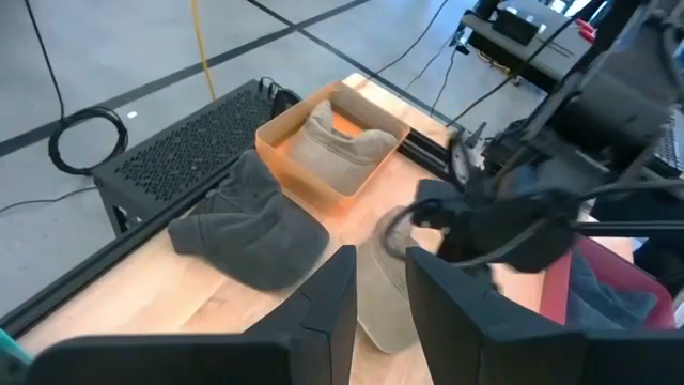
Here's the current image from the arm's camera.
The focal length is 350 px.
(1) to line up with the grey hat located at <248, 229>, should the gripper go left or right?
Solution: left
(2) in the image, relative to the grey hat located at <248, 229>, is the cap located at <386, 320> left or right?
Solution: right
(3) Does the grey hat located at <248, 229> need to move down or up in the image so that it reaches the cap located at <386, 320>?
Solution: down
